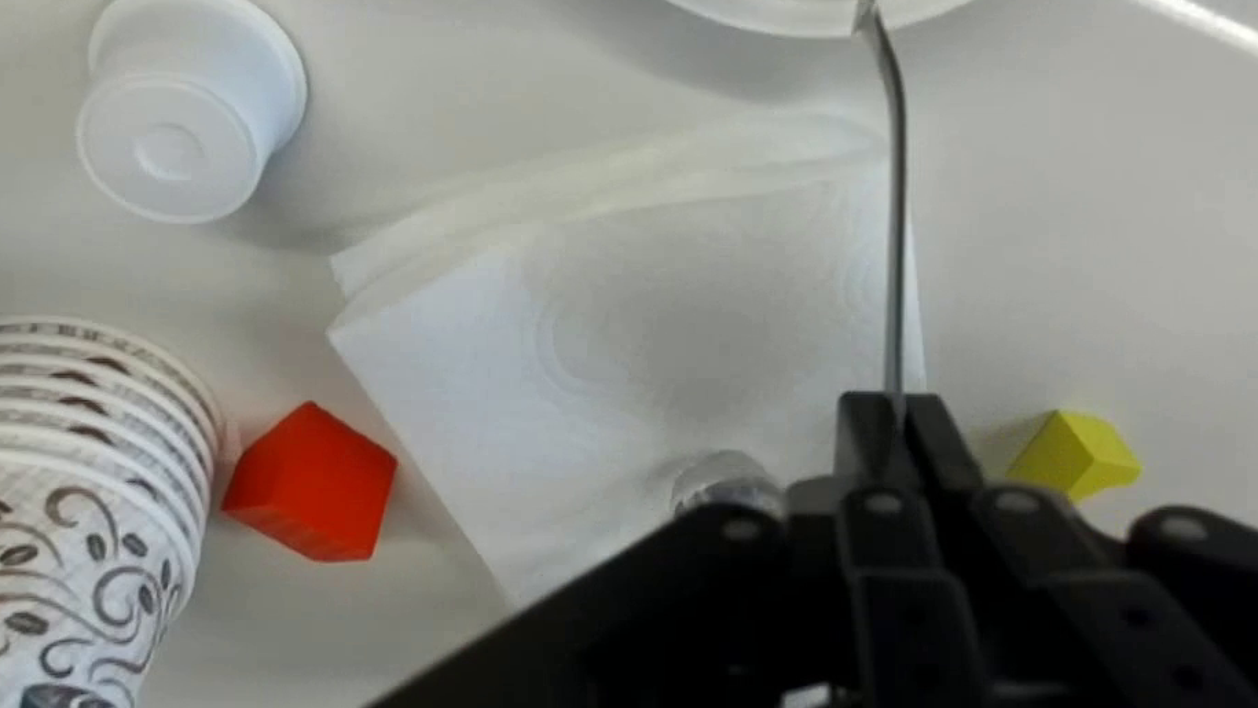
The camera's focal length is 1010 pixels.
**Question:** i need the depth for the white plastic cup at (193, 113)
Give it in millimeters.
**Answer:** 222 millimeters

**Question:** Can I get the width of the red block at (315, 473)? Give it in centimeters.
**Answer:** 4.9 centimeters

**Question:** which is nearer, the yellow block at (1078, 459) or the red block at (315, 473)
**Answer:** the red block

